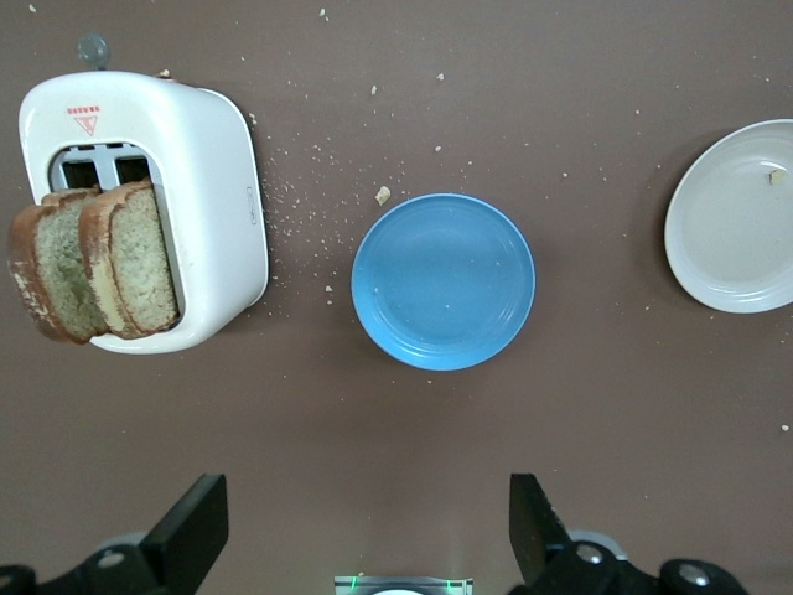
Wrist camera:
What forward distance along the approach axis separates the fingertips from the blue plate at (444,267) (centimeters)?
Roughly 37.6 cm ahead of the tips.
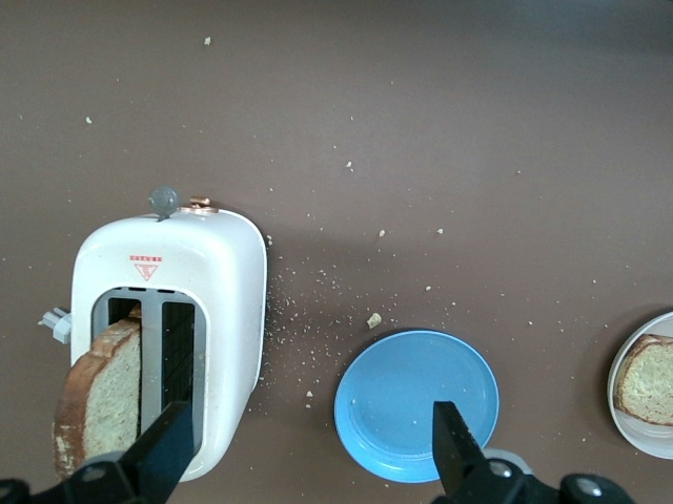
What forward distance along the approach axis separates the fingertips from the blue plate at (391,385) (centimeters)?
Roughly 32.6 cm ahead of the tips.
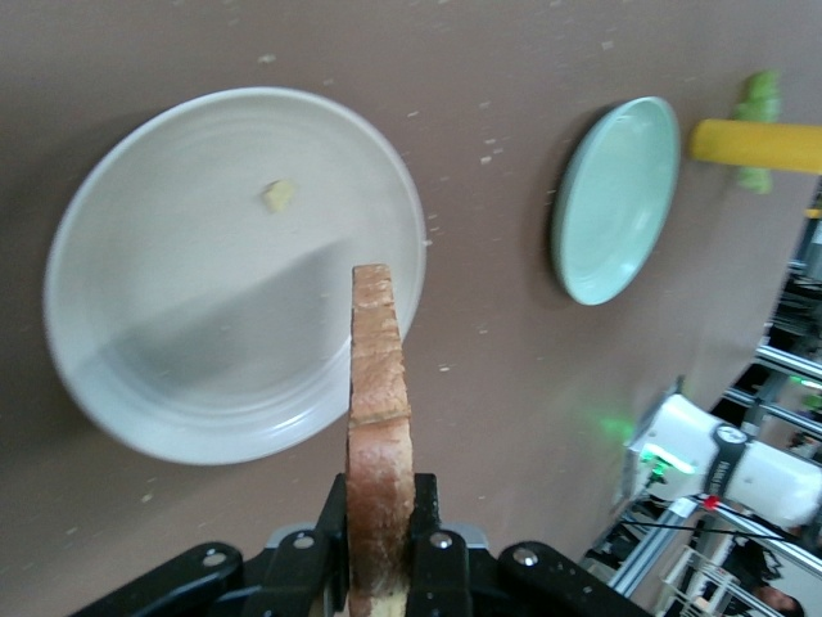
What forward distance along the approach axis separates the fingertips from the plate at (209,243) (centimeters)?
Roughly 8.9 cm ahead of the tips.
